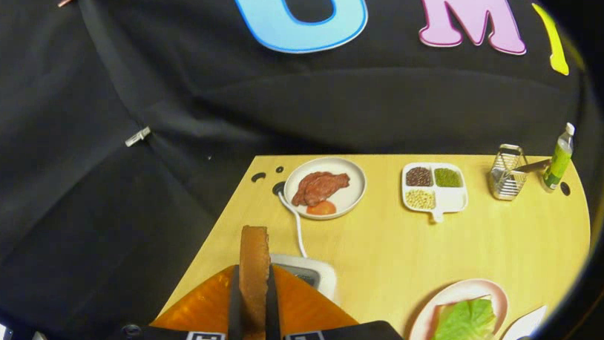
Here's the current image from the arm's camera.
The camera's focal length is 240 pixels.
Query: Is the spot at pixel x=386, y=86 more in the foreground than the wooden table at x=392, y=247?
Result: No
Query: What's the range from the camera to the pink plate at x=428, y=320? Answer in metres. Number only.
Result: 0.285
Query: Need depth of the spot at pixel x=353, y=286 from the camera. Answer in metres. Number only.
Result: 0.398
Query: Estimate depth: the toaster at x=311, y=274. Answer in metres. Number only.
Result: 0.280
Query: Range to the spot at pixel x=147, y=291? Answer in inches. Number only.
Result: 25.0
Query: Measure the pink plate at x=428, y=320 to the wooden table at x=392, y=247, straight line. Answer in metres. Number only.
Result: 0.194
